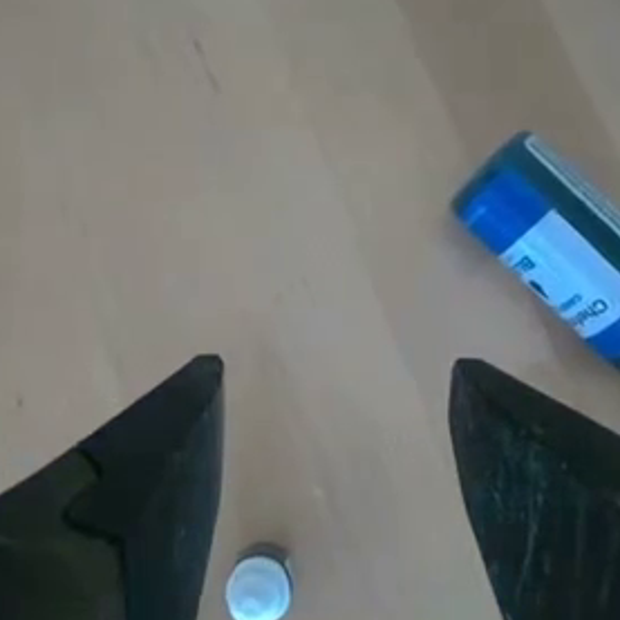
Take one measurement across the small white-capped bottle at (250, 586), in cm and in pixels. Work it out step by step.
True span ≈ 1.9 cm
Opposite edges: (224, 586), (292, 586)
Span in the image = 292 − 224 = 68 px
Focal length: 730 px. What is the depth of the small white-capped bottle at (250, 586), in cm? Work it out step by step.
Distance from the camera = focal length × true span ÷ span in the image = 730 × 1.9 ÷ 68 = 20.4 cm
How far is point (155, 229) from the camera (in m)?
0.258
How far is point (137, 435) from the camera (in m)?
0.081
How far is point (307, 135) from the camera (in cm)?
26.1
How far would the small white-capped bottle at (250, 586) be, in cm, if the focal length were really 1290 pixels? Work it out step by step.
Distance from the camera = focal length × true span ÷ span in the image = 1290 × 1.9 ÷ 68 = 36.0 cm
